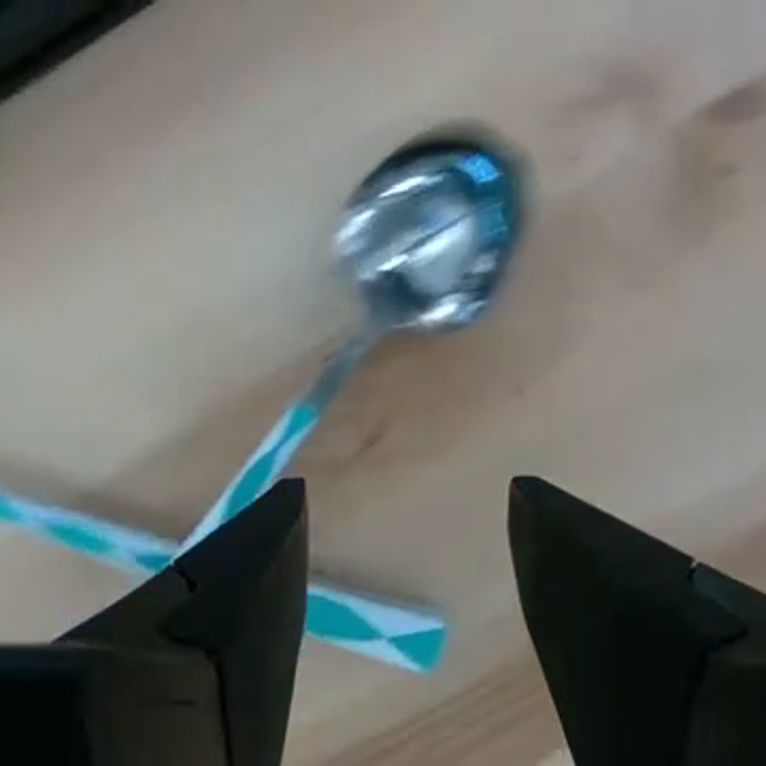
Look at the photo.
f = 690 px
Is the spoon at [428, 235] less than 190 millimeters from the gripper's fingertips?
yes
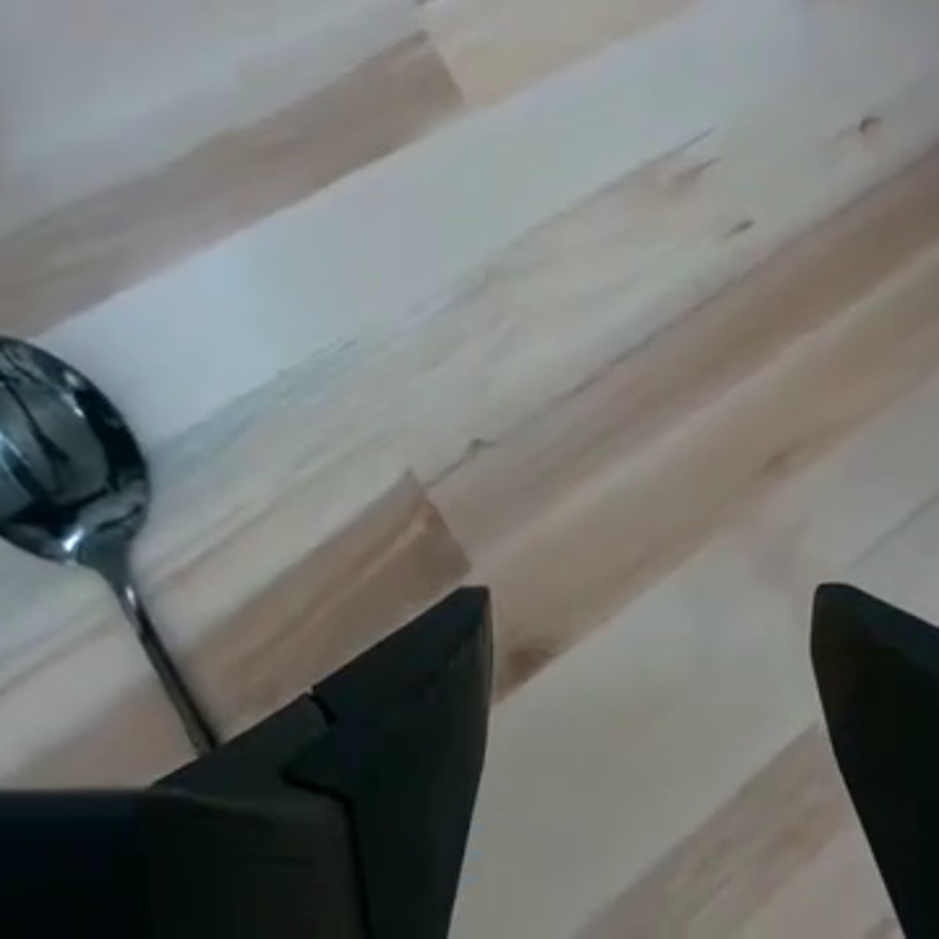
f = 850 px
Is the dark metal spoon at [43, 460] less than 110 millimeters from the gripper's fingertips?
no
